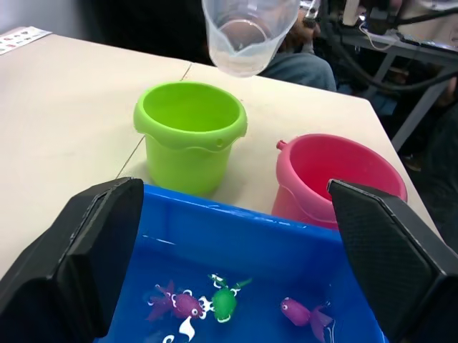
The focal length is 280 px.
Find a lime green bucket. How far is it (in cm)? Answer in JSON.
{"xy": [201, 137], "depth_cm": 23.9}
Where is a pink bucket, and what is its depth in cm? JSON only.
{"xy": [315, 150], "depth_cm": 27.7}
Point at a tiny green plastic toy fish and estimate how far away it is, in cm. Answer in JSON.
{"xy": [225, 303], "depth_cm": 19.9}
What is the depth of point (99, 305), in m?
0.064
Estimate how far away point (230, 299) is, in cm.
20.3
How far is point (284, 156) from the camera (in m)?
0.237
